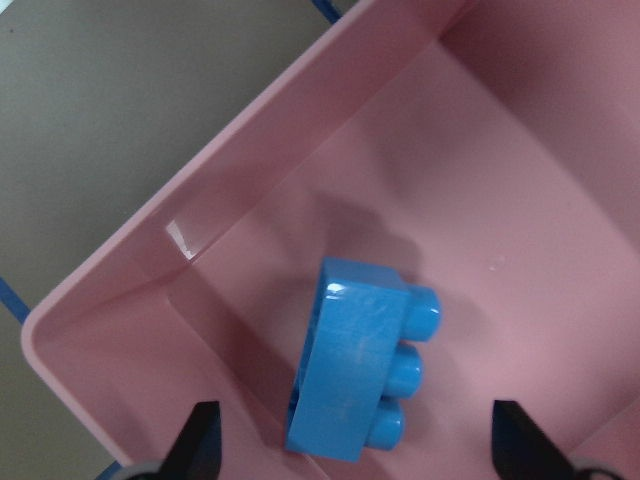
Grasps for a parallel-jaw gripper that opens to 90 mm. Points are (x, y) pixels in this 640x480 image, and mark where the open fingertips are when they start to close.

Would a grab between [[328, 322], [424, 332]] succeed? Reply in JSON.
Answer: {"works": false, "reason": "too_narrow"}

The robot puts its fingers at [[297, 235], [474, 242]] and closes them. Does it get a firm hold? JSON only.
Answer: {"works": false, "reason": "slips"}

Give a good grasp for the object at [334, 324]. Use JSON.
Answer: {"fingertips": [[290, 338], [442, 378]]}

